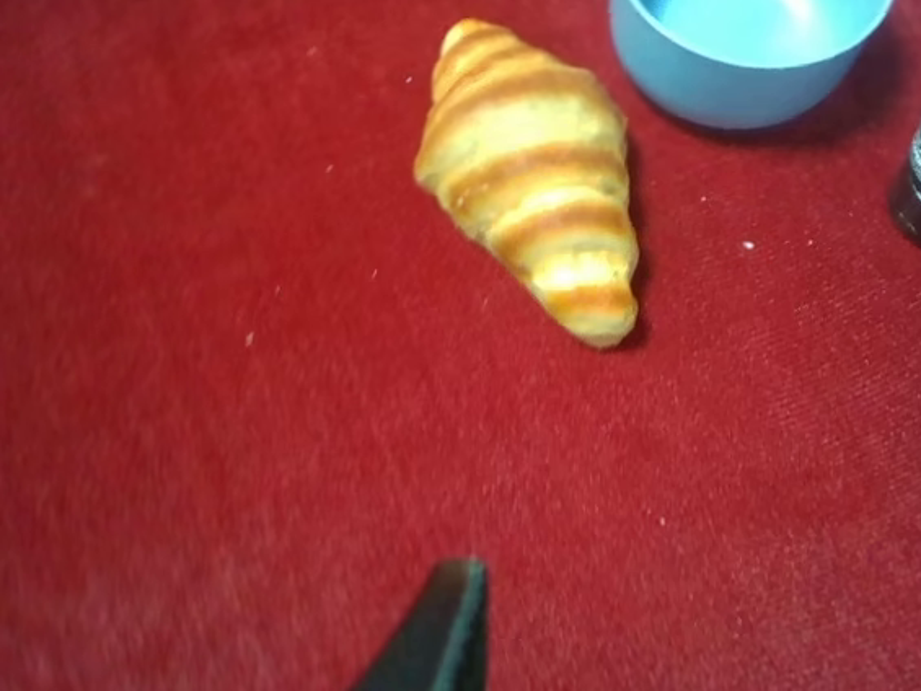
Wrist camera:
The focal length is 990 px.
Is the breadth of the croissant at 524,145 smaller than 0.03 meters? No.
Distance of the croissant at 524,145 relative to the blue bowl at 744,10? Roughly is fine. 0.14 meters.
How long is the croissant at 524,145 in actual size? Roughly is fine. 0.11 meters.
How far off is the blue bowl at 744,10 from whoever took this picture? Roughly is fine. 0.42 meters.
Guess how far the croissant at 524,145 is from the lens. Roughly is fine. 0.34 meters.
